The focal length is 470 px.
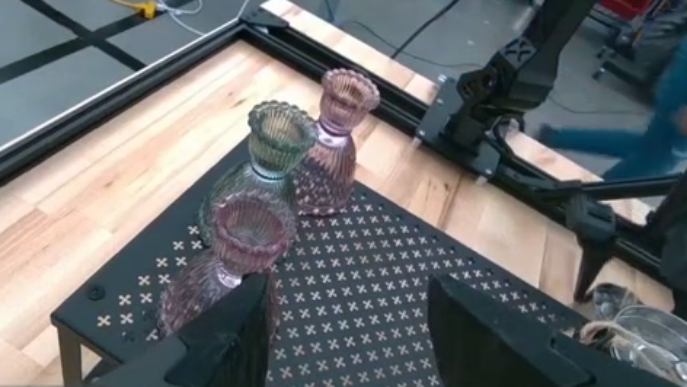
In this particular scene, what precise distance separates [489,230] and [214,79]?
418mm

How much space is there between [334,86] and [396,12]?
10.426 ft

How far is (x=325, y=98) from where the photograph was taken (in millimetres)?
301

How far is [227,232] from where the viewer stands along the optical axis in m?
0.198

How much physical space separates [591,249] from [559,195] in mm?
245

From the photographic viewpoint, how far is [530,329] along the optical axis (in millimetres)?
77

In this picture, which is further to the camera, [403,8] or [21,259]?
[403,8]

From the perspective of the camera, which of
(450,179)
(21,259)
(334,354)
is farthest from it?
(450,179)

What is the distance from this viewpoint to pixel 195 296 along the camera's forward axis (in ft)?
0.731

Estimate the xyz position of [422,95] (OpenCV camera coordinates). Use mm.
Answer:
(129, -161, 797)

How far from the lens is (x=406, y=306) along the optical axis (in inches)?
12.50

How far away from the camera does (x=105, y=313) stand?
9.40 inches

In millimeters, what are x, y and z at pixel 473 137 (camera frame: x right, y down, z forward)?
(181, -78, 680)

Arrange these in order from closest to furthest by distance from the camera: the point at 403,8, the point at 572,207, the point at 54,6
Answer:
the point at 572,207 → the point at 54,6 → the point at 403,8

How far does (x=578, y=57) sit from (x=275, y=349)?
433.8cm

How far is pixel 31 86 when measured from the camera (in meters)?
1.661

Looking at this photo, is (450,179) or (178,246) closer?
(178,246)

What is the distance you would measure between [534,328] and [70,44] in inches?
88.78

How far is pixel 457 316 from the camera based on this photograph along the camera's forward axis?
0.089m

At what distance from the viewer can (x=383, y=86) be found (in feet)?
2.454

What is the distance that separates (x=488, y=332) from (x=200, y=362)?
0.150ft

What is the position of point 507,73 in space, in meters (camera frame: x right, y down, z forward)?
(0.200, -0.147, 0.602)

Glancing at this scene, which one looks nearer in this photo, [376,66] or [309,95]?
[309,95]
